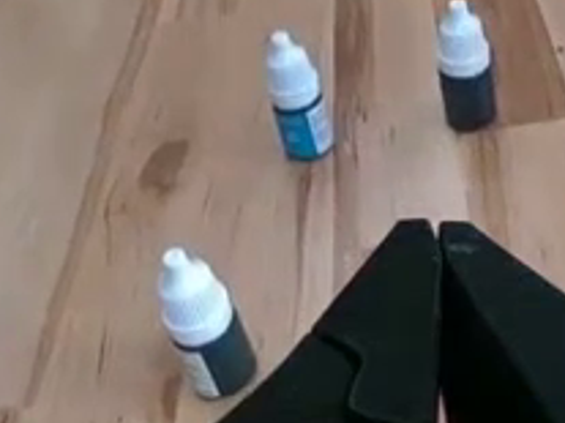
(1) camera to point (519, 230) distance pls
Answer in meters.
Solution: 0.277m
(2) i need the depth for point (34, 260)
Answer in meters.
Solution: 0.321m
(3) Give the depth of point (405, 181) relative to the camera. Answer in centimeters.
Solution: 30.5cm
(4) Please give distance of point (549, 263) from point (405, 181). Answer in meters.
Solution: 0.061m
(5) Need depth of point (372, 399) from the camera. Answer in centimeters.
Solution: 6.5cm
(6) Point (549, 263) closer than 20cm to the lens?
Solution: No
